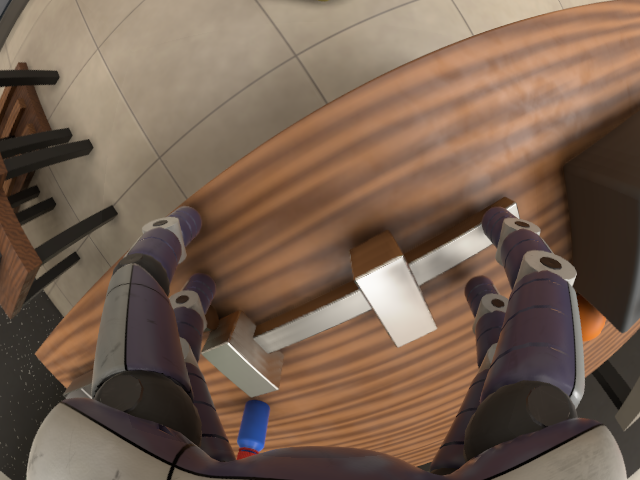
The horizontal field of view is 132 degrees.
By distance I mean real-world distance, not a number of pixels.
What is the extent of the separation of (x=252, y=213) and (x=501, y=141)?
204 mm

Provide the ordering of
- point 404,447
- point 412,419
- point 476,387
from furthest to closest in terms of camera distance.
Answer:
point 404,447 > point 412,419 > point 476,387

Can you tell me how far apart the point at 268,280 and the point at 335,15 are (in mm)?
885

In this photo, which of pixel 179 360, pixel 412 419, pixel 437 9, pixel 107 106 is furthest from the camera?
pixel 107 106

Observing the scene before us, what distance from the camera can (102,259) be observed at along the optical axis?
1053 millimetres

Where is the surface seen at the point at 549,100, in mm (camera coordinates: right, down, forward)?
(196, -119, 158)

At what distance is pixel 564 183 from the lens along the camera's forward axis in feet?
0.612

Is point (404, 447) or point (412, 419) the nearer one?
point (412, 419)

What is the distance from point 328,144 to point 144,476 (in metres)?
0.192

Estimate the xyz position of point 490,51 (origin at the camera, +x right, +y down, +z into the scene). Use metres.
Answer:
(0.130, -0.143, 0.149)

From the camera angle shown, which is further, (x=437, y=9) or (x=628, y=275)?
(x=437, y=9)

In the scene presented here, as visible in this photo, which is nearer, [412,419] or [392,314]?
[392,314]

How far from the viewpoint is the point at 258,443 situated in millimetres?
246

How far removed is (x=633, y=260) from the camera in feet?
0.380

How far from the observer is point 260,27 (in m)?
0.702

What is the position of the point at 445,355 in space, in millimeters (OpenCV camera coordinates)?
(138, 127, 266)

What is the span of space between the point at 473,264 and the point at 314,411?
25.8 centimetres

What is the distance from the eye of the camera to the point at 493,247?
0.700 feet

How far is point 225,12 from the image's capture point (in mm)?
672

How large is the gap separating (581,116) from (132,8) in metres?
1.320

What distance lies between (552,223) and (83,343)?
1.977 feet

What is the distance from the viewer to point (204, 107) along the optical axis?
2.654 ft

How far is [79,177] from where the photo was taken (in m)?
0.891
